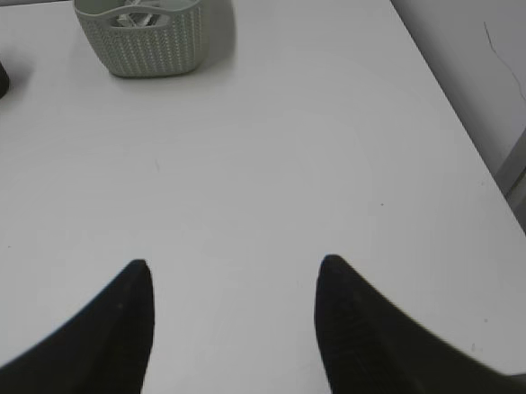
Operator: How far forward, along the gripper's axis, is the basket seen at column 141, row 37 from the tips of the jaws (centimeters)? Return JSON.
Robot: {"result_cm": 40.7}
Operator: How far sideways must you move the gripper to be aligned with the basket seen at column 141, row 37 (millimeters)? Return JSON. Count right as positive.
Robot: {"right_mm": -93}
